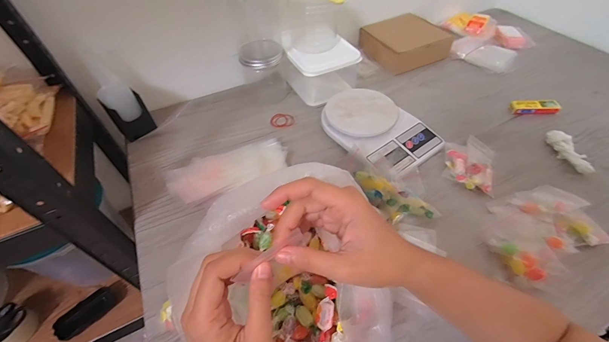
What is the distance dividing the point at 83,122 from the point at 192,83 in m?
0.222

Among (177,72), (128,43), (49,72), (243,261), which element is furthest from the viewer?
(177,72)

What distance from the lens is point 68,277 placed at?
2.100 feet

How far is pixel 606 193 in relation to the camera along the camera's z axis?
1.486ft

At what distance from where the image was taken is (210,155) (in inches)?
20.81

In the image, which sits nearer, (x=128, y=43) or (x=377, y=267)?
(x=377, y=267)

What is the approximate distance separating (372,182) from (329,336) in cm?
22.0

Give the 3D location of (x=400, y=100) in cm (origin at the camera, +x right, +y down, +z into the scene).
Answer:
(20.6, -15.2, 62.8)

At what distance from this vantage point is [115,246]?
44.5 cm

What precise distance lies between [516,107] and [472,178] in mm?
239

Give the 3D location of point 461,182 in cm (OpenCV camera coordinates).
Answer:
(25.1, 1.8, 46.6)

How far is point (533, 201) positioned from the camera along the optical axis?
1.361 feet

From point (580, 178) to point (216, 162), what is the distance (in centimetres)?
59.3

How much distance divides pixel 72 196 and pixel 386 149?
463 millimetres

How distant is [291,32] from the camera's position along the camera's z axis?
1.957 ft

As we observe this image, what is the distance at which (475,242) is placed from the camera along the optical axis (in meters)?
0.405

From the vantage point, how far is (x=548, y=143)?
520 mm

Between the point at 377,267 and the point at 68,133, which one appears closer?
the point at 377,267

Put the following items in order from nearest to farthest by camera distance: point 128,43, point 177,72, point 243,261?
point 243,261
point 128,43
point 177,72

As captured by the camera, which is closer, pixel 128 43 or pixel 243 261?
pixel 243 261

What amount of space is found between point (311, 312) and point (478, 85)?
0.600 m

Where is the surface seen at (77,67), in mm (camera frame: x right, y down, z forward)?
(-408, -186, 525)

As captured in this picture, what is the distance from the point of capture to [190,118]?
630 mm
